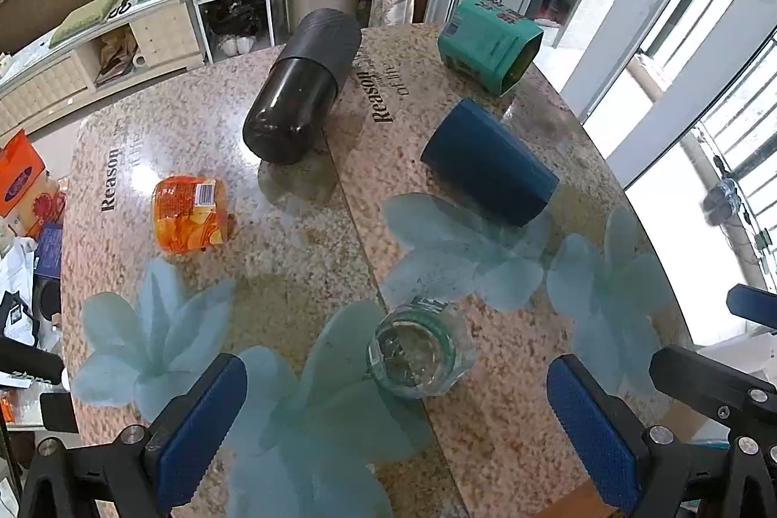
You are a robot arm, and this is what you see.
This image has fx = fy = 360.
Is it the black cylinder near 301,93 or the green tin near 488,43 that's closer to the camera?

The black cylinder

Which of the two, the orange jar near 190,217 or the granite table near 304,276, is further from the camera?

The granite table

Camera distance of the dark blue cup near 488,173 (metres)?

0.297 metres

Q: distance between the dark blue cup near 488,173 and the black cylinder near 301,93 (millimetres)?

179 millimetres

